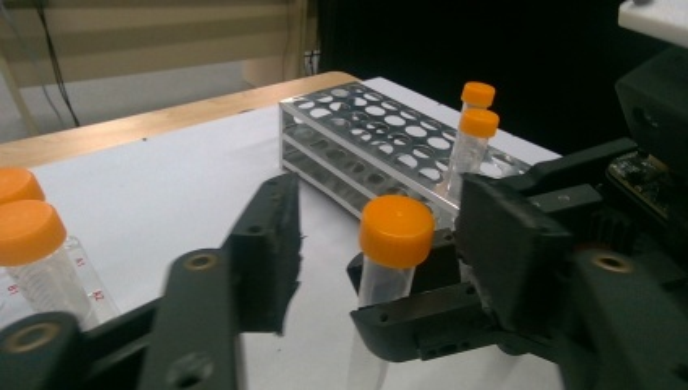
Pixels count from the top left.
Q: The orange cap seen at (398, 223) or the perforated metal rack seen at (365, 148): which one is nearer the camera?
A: the orange cap
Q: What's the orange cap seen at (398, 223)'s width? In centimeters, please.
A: 1.9cm
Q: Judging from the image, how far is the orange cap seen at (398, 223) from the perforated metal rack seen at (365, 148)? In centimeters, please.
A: 17.8cm
